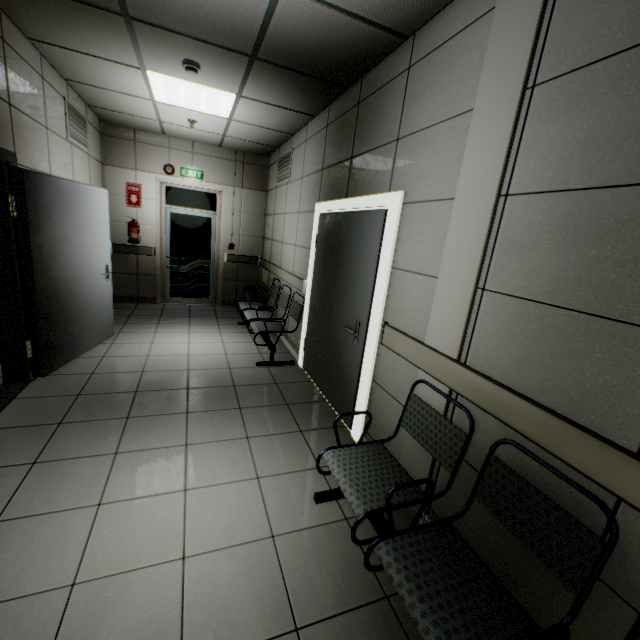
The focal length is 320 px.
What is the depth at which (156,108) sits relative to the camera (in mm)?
4656

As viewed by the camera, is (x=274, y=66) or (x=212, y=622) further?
(x=274, y=66)

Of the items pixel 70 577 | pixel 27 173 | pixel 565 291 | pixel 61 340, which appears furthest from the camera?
pixel 61 340

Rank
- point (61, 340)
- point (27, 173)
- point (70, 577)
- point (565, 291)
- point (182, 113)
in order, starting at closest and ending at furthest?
point (565, 291), point (70, 577), point (27, 173), point (61, 340), point (182, 113)

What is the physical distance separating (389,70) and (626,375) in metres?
2.75

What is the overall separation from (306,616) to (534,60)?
2.89 meters

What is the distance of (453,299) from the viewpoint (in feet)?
6.29

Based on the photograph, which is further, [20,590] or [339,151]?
[339,151]

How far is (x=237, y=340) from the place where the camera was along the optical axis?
17.2ft

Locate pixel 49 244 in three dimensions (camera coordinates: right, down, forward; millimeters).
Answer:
(-2756, -769, 3260)

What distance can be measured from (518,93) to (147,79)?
158 inches

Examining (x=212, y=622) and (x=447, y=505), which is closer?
(x=212, y=622)

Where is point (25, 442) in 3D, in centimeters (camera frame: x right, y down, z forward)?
(-227, 94, 246)

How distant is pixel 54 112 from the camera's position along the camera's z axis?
3748 millimetres

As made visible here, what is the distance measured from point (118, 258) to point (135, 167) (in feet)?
5.83

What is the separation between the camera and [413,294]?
2.31 metres

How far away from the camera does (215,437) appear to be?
279cm

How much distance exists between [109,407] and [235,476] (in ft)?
5.08

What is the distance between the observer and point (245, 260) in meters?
7.24

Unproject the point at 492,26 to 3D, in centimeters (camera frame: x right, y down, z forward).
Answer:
(91, -156, 170)

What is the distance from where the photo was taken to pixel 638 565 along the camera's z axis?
3.72ft

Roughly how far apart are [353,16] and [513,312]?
2.31 m

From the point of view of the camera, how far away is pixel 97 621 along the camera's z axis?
4.75ft
